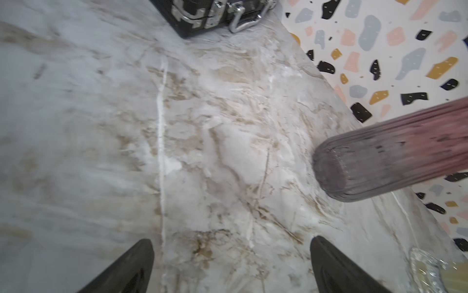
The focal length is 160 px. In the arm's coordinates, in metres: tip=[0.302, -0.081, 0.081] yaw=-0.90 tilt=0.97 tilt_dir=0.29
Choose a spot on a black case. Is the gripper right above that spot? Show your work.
Black case: pixel (199, 14)
Going straight down, the gripper lands at: (193, 238)
Error right in the image ≈ -0.026 m (measured parallel to the ground, though from here the point appears right of the landing spot)
Error up in the image ≈ 0.238 m
Image right, in the arm's axes = (cos(yaw), sin(yaw)) = (cos(-0.90), sin(-0.90)) = (0.622, -0.783)
Image up, in the arm's axes = (-sin(yaw), cos(yaw)) = (0.783, 0.622)
Move = error right × image right + error up × image up = -0.026 × (0.622, -0.783) + 0.238 × (0.783, 0.622) = (0.170, 0.168) m
Goal = tip + move = (0.302, -0.081) + (0.170, 0.168) = (0.472, 0.087) m
Distance to move = √(0.170² + 0.168²) = 0.239 m
Lined up (within 0.02 m)? 0.239 ≥ 0.02, so no
